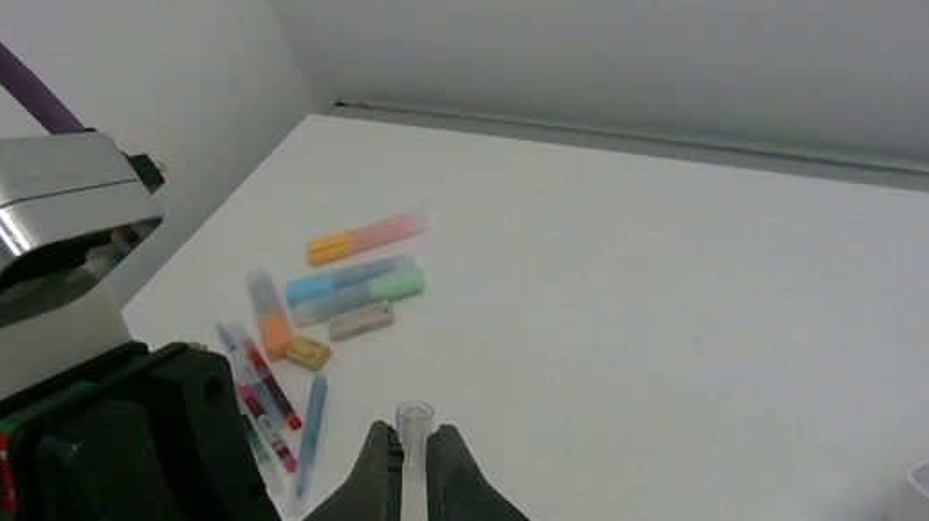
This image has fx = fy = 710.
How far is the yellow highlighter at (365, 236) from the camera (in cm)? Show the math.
Real size ~ 11.5 cm
Edge pixels: (307, 255), (426, 217)
Size in the image = sqrt((426 - 307)**2 + (255 - 217)**2) = 125 px
Distance = focal length * real size / size in the image = 710 * 11.5 / 125 = 65.3 cm
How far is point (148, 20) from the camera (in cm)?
74.8
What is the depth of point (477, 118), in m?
0.783
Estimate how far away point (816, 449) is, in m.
0.420
